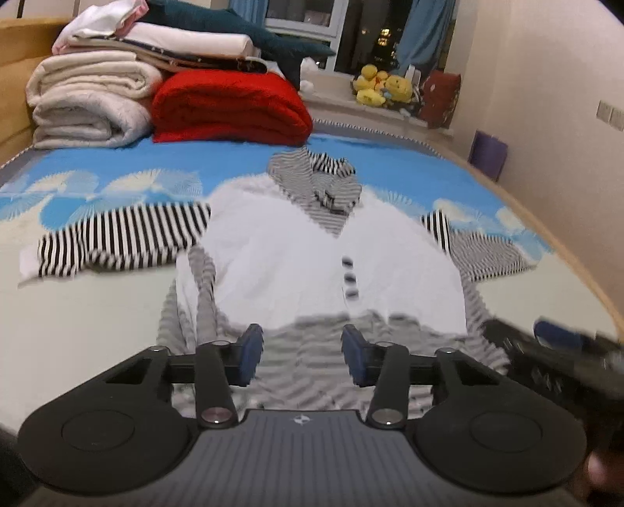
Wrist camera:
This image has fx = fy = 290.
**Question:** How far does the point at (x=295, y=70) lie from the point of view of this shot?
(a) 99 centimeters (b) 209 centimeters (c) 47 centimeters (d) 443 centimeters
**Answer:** a

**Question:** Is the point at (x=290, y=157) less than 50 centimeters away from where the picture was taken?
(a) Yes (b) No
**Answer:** b

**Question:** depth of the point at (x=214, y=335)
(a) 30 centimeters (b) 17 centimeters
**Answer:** a

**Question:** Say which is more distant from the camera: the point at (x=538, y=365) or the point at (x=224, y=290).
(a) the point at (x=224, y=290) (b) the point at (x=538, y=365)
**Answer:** a

